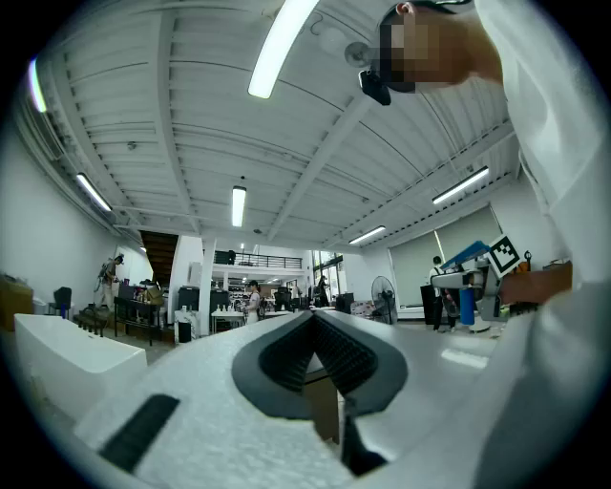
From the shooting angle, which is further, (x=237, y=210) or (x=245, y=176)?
(x=237, y=210)

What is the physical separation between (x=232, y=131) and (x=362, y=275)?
228.48 inches

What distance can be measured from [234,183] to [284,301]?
3.245 metres

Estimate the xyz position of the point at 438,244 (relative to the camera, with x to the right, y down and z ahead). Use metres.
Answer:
(3.929, 0.061, 3.487)

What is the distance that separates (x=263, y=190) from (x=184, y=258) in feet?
11.038

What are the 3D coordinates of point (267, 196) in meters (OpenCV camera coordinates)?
(-0.746, -0.857, 2.516)

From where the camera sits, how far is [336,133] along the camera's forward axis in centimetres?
133.5

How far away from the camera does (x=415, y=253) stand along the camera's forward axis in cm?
411.5

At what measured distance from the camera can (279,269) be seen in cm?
611.9

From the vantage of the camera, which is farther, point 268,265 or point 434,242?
point 268,265

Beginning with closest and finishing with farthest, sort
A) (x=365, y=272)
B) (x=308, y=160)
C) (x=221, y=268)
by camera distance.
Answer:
(x=308, y=160), (x=365, y=272), (x=221, y=268)

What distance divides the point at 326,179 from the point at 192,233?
356.9cm

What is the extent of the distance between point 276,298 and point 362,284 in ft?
11.247

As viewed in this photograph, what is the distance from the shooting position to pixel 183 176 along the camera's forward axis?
1769 mm

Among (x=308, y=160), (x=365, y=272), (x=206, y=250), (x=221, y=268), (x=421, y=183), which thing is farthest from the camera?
(x=221, y=268)

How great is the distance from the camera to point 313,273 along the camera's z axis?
617.7 centimetres

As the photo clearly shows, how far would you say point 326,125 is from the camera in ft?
4.495

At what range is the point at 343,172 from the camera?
207.1cm

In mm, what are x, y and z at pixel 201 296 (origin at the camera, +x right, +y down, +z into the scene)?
(-2506, 1262, 2822)

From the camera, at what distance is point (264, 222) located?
3415 mm

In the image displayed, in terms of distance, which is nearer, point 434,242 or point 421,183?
point 421,183

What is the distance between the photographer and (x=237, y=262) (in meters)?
6.379

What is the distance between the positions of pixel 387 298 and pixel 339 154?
2.733 meters
